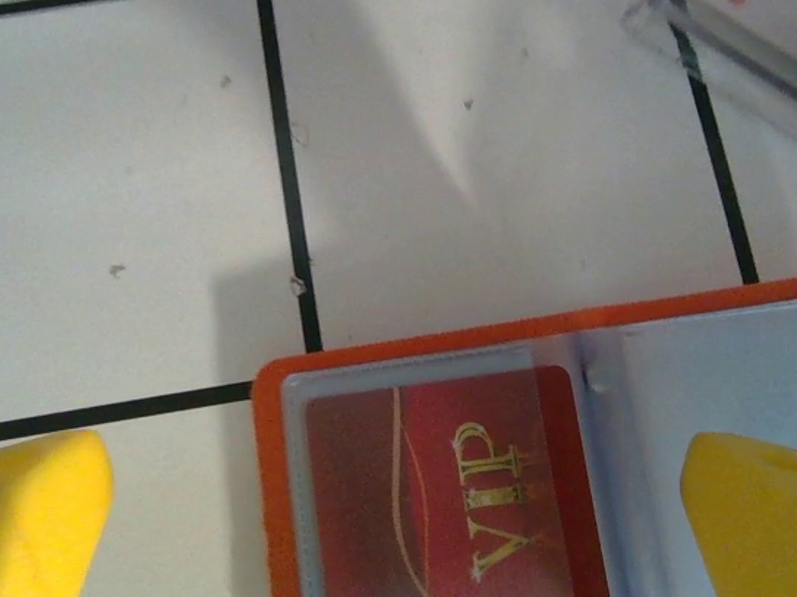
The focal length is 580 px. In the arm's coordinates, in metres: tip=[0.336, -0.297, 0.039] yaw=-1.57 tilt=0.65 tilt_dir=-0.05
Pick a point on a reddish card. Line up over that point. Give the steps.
Reddish card: pixel (437, 474)
Where the gripper would land: (390, 441)
Gap right in the picture ≈ 0.009 m
Gap up in the picture ≈ -0.007 m
Picture right, in the arm's axes = (cos(yaw), sin(yaw)) = (cos(-1.57), sin(-1.57)) = (0.001, -1.000)
Picture up, in the arm's axes = (-sin(yaw), cos(yaw)) = (1.000, 0.001)
Move = gap right × picture right + gap up × picture up = 0.009 × (0.001, -1.000) + (-0.007) × (1.000, 0.001) = (-0.007, -0.009) m
New position = tip + move = (0.336, -0.297) + (-0.007, -0.009) = (0.329, -0.306) m
Length of the move = √((-0.007)² + (-0.009)²) = 0.011 m
Lined up before moving (within 0.02 m)? 0.011 < 0.02, so yes
